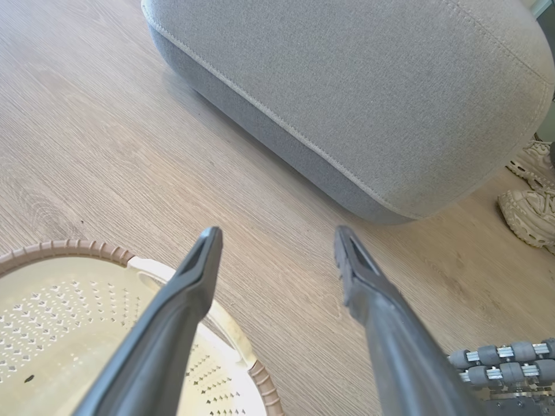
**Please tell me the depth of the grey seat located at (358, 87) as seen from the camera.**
Roughly 32.3 cm.

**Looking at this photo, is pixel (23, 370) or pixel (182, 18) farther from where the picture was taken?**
Pixel (182, 18) is farther.

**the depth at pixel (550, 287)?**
Roughly 66.9 cm.

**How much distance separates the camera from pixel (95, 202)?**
It's about 37.8 cm away.

